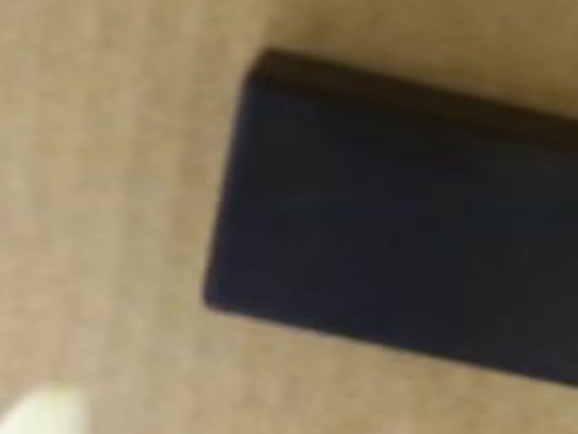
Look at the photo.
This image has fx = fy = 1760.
Question: pixel <570, 398> vs pixel <338, 96>, which is further away
Answer: Pixel <570, 398>.

Question: Guess how far pixel <273, 406> is from the lens.
Answer: Roughly 161mm.

Question: distance camera pixel <511, 396>
Answer: Roughly 161mm.

Question: How far apart, point to point, are pixel <511, 396> and pixel <273, 406>?
Answer: Roughly 22mm.

Question: Estimate the distance from the camera to pixel <460, 111>.
Answer: Roughly 142mm.

Question: Tell me the distance between the camera and pixel <269, 64>.
Answer: Roughly 141mm.

Question: distance camera pixel <147, 23>
Answer: Roughly 146mm.

Question: What's the length of the vector from pixel <460, 111> to pixel <269, 64>?
Answer: Roughly 16mm.

